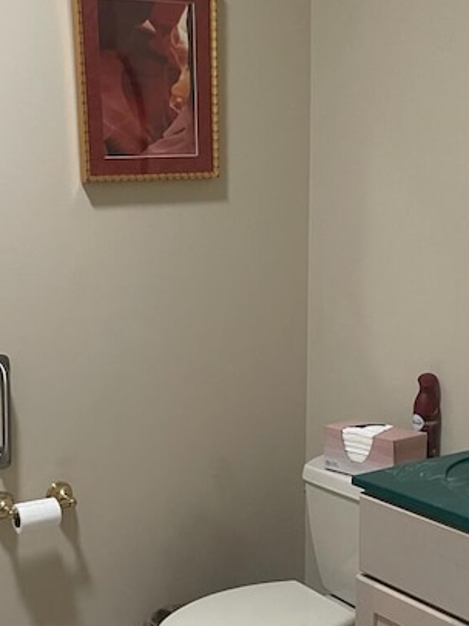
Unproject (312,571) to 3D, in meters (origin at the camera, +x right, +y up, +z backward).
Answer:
(0.23, -0.75, -2.97)

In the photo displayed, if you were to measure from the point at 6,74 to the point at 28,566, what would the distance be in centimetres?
116

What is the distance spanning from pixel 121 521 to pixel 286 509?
0.53m

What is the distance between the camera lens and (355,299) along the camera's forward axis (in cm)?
272

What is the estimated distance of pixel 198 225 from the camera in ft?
8.81

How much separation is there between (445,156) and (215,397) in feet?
2.79

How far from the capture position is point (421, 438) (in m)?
2.40

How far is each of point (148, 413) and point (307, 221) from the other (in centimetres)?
68

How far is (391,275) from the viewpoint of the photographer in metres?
2.59

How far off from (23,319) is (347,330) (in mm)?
846

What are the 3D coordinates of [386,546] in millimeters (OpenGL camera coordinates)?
(272, -418, -1844)

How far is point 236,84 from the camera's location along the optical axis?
8.87ft

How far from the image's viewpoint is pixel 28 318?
2462mm

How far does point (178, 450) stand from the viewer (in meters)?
2.72

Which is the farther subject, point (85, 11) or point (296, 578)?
point (296, 578)

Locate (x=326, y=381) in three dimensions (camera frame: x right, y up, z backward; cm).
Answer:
(25, -19, -285)

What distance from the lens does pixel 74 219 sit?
2.50 meters

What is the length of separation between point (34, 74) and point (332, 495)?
1.17 m

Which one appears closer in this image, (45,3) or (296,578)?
(45,3)

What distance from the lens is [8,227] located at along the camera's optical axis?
2.41m
